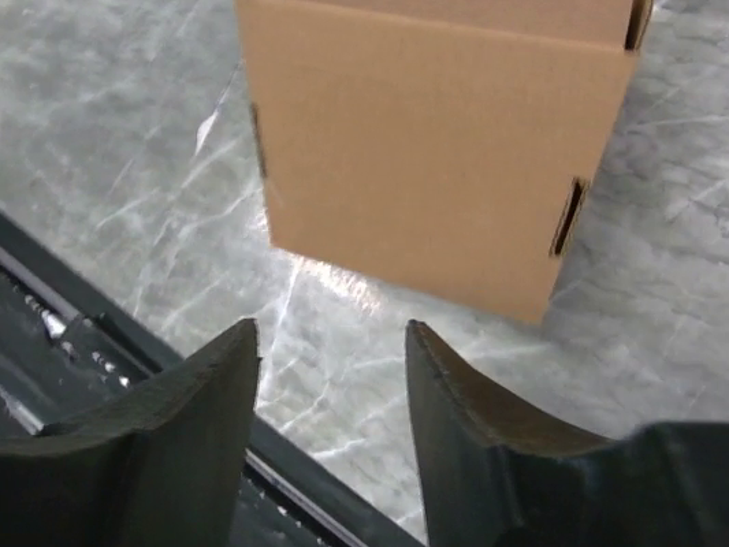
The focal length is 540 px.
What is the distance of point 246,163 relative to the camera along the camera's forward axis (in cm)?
27.9

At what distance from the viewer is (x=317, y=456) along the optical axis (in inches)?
10.94

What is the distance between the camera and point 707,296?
0.221 m

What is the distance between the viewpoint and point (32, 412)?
0.331 metres

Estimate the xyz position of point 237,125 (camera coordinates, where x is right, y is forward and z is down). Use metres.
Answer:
(-0.067, 0.279, -0.078)

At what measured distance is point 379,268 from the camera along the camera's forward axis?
20.5 centimetres

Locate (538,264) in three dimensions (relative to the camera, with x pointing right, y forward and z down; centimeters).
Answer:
(5.6, 17.4, -0.3)

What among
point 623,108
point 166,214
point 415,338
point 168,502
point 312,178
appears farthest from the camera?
point 166,214

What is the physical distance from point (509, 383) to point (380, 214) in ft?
0.363

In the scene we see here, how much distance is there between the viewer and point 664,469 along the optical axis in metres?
0.033

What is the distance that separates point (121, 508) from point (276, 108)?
0.139 meters

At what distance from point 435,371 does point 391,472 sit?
0.591ft

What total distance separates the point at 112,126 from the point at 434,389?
0.915 ft

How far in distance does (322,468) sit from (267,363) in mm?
61

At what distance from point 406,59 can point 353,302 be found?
0.466ft

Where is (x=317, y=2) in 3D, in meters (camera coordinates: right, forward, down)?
(-0.013, 0.146, -0.075)

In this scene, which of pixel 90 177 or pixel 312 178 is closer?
pixel 312 178

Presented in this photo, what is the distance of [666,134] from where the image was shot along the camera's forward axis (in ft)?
0.726

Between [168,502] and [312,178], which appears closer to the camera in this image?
[168,502]

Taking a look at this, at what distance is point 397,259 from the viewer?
19.8cm

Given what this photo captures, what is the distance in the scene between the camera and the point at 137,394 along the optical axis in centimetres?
9.3

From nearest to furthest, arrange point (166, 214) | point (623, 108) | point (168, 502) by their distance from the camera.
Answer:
point (168, 502) → point (623, 108) → point (166, 214)

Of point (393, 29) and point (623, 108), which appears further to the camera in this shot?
point (623, 108)
